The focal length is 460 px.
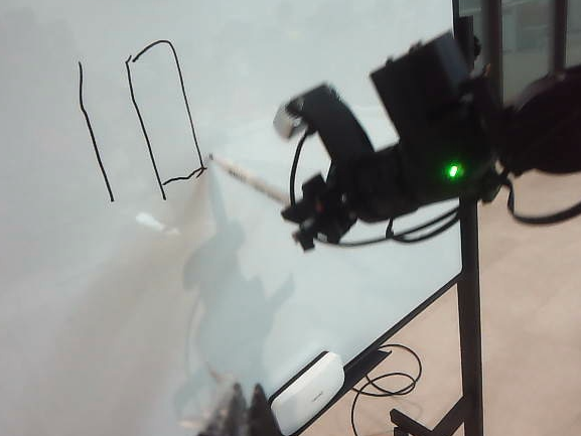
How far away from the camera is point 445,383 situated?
1.540 meters

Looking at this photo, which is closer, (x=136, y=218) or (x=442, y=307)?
(x=136, y=218)

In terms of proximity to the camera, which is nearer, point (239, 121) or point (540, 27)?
point (239, 121)

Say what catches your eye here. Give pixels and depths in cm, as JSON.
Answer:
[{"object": "pen", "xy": [248, 181], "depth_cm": 53.8}]

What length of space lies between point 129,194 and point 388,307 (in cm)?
49.6

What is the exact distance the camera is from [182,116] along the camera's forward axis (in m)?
0.473

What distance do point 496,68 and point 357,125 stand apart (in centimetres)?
363.1

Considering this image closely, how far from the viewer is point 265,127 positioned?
54.4 cm

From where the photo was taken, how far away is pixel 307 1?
0.548 meters

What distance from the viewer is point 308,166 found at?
0.601m

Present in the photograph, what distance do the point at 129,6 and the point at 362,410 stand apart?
1417mm

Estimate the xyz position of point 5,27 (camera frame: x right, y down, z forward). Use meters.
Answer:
(-0.224, -0.150, 0.360)

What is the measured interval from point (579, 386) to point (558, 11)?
3564mm

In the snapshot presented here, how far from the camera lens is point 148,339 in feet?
1.632

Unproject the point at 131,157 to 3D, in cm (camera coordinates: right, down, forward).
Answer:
(-15.5, -5.9, 44.6)

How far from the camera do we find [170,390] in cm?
52.9

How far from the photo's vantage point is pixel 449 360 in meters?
1.629

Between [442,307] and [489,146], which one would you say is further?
[442,307]
